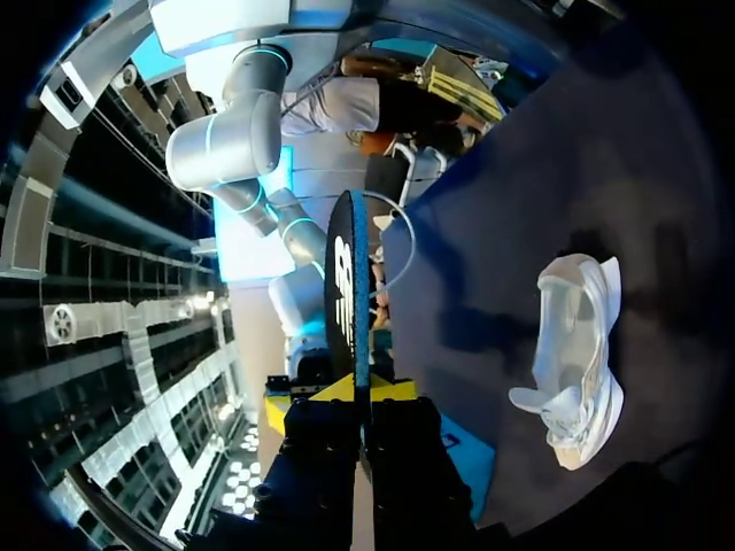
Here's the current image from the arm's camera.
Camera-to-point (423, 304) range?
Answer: 71.8 centimeters
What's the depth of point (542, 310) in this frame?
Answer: 22.1 centimeters
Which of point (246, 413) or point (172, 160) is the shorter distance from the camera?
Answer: point (172, 160)
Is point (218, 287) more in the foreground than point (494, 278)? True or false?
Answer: false
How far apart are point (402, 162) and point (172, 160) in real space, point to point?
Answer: 135.3 centimeters
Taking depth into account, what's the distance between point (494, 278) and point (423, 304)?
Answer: 32.3 centimeters
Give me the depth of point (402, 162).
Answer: 136.2 centimeters
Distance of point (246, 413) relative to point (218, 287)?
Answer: 415.8 centimeters
